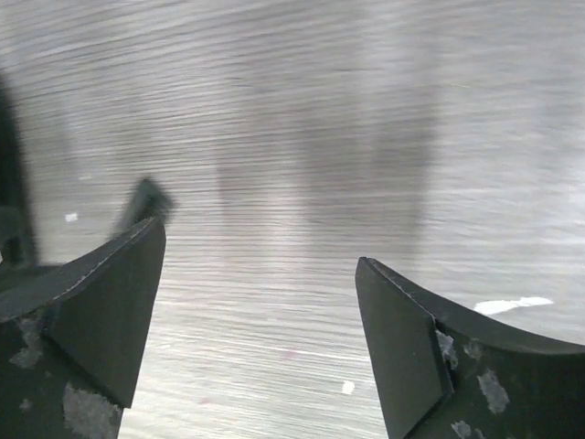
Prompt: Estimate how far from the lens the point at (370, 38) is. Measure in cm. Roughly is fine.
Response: Roughly 16 centimetres.

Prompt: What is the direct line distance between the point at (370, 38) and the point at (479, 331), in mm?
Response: Roughly 124 millimetres.

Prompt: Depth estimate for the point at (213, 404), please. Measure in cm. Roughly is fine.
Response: Roughly 24 centimetres.

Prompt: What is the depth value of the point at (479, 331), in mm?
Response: Roughly 80 millimetres.

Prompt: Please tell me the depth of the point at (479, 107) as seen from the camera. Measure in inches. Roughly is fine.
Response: Roughly 6 inches.

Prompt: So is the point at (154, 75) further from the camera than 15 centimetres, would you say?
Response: Yes.

